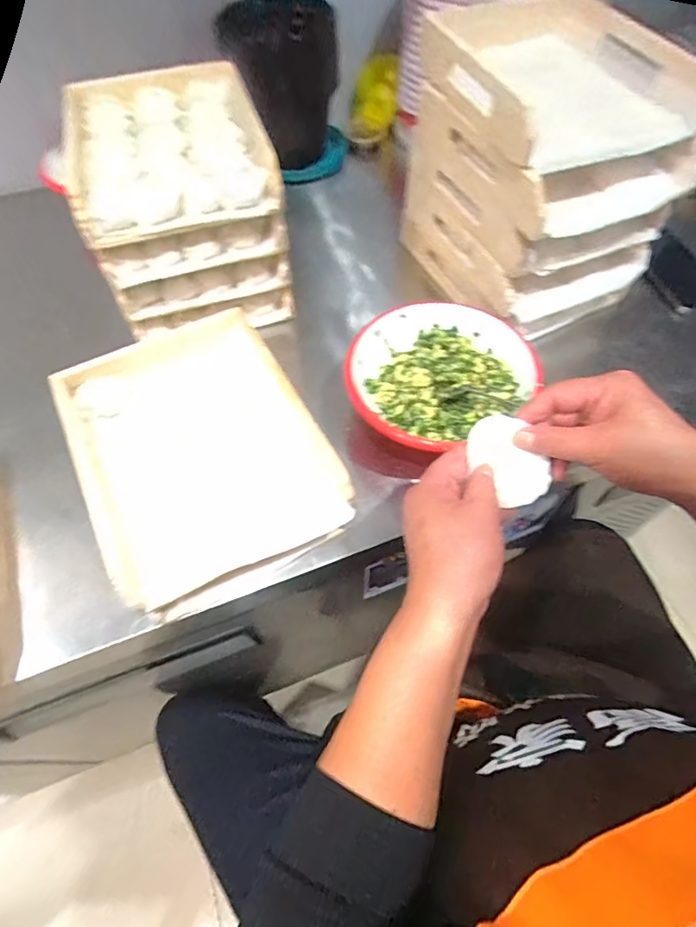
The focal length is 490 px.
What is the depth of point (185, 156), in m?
0.529
